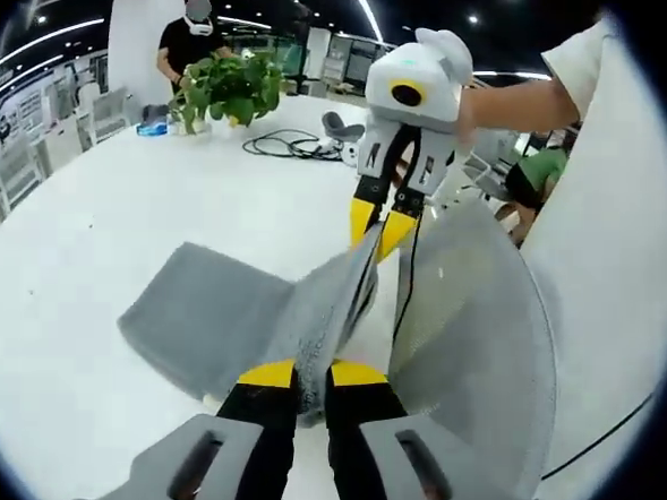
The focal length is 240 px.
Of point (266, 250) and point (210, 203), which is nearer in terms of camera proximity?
point (266, 250)

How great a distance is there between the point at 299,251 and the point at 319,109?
1172 mm

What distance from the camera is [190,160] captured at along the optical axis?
53.5cm

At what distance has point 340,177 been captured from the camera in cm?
60.8

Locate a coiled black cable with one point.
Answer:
(290, 146)

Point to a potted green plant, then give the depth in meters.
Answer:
(230, 87), 0.525 meters

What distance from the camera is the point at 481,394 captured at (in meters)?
0.192

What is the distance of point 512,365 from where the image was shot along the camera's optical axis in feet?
0.611

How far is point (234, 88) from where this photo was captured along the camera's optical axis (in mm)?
533

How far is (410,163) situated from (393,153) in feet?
0.073

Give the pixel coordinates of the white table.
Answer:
(103,214)

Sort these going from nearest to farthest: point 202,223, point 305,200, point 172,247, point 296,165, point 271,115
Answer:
point 172,247
point 202,223
point 305,200
point 296,165
point 271,115

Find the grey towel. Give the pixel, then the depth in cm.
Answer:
(211, 316), 26.8 cm

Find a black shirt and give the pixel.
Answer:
(188, 44)

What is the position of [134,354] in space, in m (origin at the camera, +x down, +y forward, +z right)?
(0.127, 0.195, -0.240)

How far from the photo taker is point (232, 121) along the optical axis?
0.613 m

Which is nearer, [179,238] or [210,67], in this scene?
[179,238]

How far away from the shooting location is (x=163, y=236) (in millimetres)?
335

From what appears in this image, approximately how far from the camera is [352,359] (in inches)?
10.75

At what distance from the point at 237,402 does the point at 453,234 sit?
391mm

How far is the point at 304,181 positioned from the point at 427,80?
443 mm

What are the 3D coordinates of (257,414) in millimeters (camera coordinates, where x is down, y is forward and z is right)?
(53, 61, -24)
